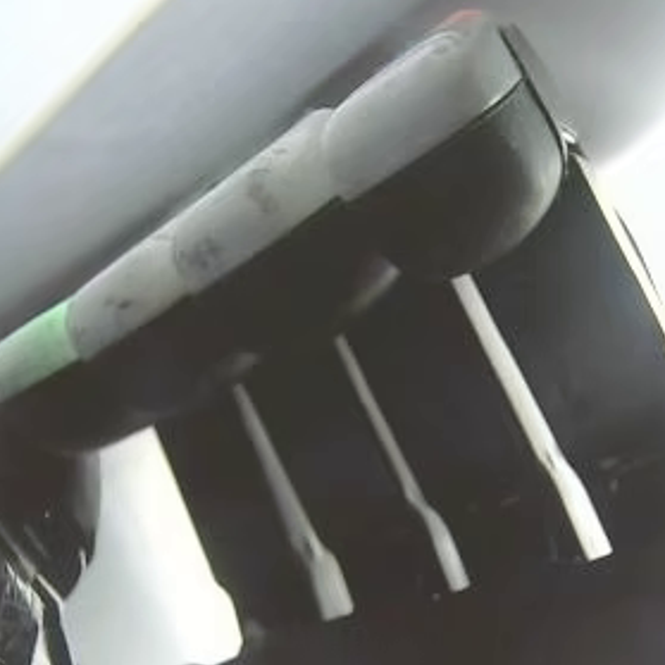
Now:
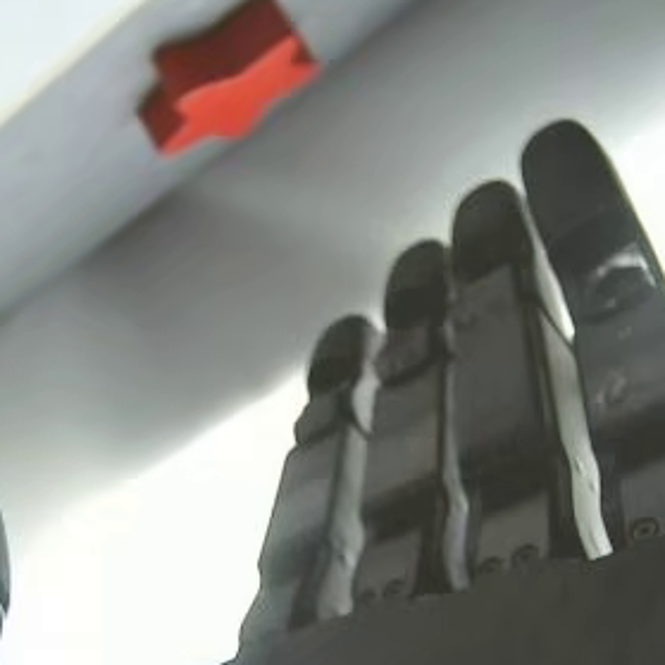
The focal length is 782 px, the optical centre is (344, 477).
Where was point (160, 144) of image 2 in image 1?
out of view
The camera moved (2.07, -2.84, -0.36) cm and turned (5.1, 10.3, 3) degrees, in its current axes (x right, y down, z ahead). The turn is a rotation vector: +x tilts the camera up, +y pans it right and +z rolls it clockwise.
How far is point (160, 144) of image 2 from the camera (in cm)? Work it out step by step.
In image 1: out of view, so can't triangulate
Estimated depth ≈ 25.5 cm
